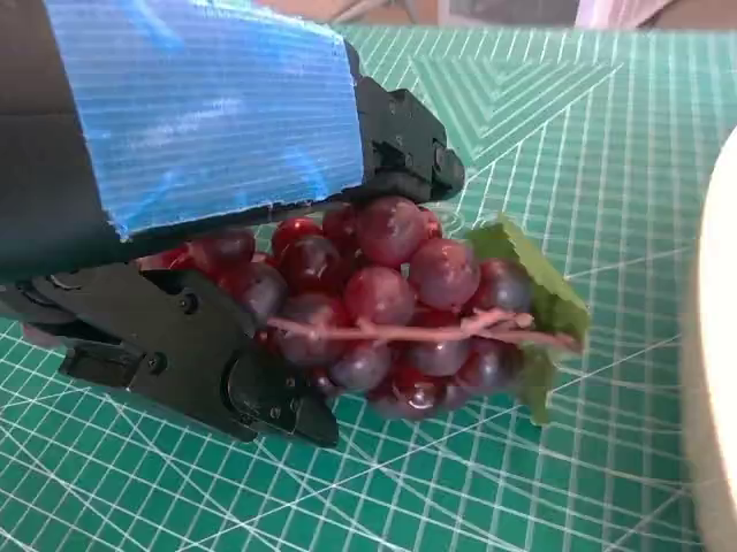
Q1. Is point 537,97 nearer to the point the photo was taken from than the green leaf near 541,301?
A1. no

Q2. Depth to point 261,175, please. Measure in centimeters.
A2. 7.1 cm

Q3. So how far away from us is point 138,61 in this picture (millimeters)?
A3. 55 mm

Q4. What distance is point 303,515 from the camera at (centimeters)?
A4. 13.4 cm

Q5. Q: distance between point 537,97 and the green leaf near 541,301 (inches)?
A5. 7.1 in

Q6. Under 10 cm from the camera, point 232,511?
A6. no

